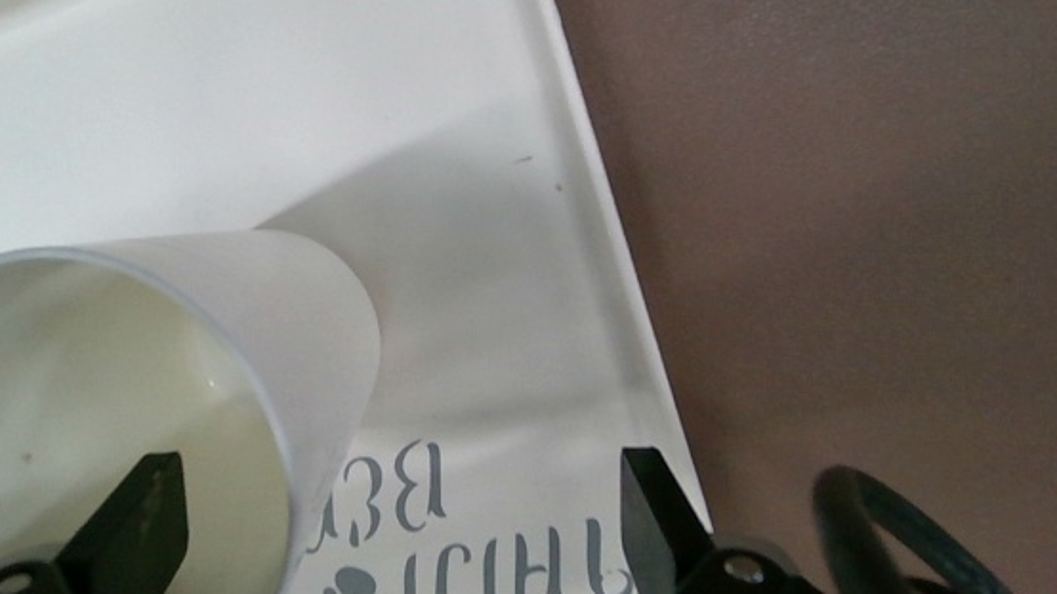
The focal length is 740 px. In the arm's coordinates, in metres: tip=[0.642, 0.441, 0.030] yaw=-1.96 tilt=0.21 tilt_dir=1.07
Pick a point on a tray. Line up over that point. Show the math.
Tray: pixel (216, 73)
Spot straight below the gripper: (432, 410)
Gap right in the image: about -0.057 m
Gap up in the image: about 0.088 m
Image right, in the arm's axes = (cos(yaw), sin(yaw)) = (cos(-1.96), sin(-1.96)) = (-0.379, -0.925)
Image up, in the arm's axes = (-sin(yaw), cos(yaw)) = (0.925, -0.379)
Move = gap right * image right + gap up * image up = -0.057 * (-0.379, -0.925) + 0.088 * (0.925, -0.379) = (0.103, 0.019) m
New position = tip + move = (0.642, 0.441) + (0.103, 0.019) = (0.745, 0.460) m
Length of the move = sqrt(0.103^2 + 0.019^2) = 0.105 m
Lined up before moving (within 0.02 m)? 0.105 >= 0.02, so no
